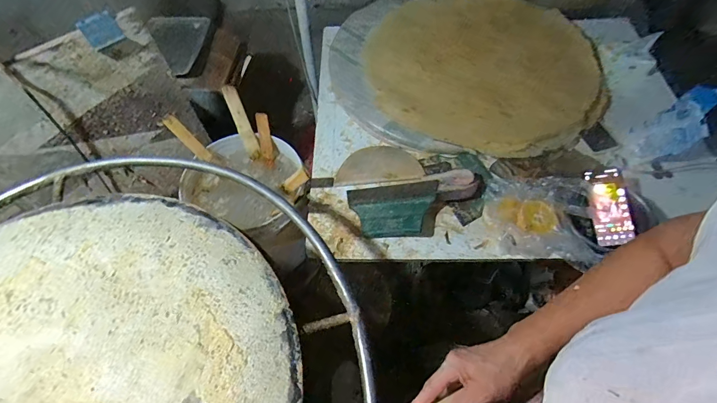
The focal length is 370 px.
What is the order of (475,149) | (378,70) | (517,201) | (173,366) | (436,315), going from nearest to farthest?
(173,366)
(517,201)
(475,149)
(378,70)
(436,315)

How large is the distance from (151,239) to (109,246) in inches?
2.55

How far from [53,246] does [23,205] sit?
37.3 cm

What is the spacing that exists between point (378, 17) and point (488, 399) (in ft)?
3.483

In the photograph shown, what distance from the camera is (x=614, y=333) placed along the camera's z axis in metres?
0.277

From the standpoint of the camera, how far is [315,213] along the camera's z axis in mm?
824

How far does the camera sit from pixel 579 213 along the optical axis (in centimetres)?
68.7

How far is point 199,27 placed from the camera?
1.469 metres

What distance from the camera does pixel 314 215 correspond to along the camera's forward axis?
0.813 m

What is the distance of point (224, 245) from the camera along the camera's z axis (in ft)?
1.876

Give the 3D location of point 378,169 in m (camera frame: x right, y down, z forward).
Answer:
(0.047, -0.074, 0.859)

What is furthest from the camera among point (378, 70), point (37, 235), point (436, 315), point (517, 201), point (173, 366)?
point (436, 315)

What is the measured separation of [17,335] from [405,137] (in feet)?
2.542

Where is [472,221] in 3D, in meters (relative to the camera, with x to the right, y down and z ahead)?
(0.246, 0.043, 0.792)

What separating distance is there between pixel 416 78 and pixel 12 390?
3.131ft

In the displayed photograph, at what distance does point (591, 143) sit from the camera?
0.871m

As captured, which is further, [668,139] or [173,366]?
[668,139]

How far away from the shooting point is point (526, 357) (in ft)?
1.363

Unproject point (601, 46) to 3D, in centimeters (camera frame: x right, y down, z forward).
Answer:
(66.6, -42.5, 100.8)

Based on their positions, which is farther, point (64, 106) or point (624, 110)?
point (624, 110)

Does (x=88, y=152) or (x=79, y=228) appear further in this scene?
(x=88, y=152)

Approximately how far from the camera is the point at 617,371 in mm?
253

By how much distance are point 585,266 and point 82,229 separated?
0.879m
